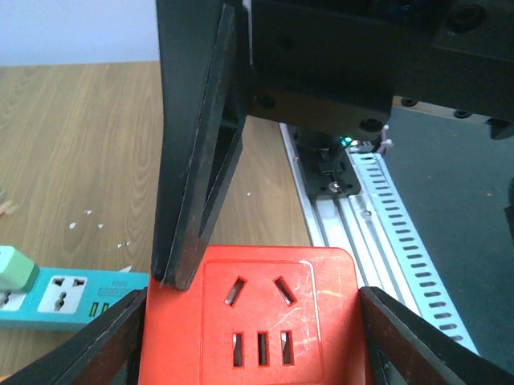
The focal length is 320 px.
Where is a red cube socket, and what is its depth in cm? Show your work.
Pixel: (267, 316)
Edges: (145, 315), (361, 315)
Size in pixels = 361 − 145 = 216 px
Actual size ≈ 5.7 cm
Depth = focal length × actual size / size in pixels = 320 × 5.7 / 216 = 8.4 cm
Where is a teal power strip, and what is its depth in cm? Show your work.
Pixel: (67, 298)
Edges: (72, 330), (75, 270)
Size in pixels = √((75 − 72)² + (330 − 270)²) = 60 px
Actual size ≈ 5.3 cm
Depth = focal length × actual size / size in pixels = 320 × 5.3 / 60 = 28.3 cm
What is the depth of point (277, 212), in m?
0.387
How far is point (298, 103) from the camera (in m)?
0.114
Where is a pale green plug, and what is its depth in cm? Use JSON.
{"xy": [18, 269], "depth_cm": 26.5}
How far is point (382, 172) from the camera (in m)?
0.434
